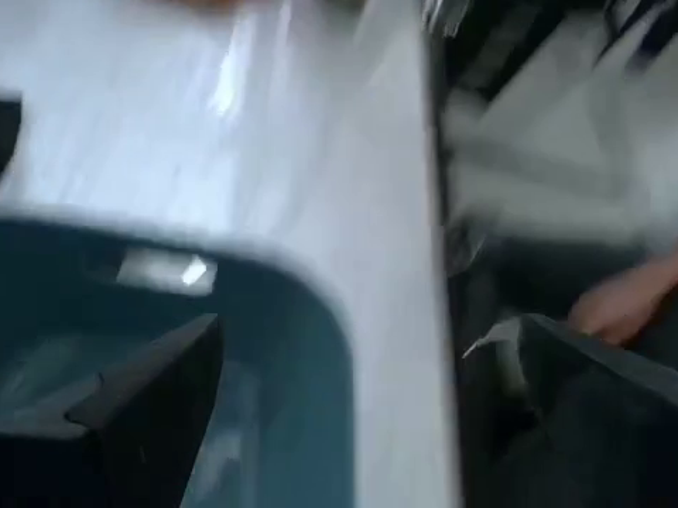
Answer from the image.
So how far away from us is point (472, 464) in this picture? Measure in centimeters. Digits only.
32.6
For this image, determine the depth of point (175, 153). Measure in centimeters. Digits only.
34.2
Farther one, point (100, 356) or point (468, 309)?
point (468, 309)
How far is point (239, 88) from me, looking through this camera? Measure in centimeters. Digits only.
38.7
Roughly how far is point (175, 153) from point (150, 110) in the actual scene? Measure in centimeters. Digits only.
4.1
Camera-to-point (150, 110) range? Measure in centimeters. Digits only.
34.9
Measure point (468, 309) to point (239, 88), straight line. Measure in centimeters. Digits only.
26.7
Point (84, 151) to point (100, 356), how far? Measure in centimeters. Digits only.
14.6
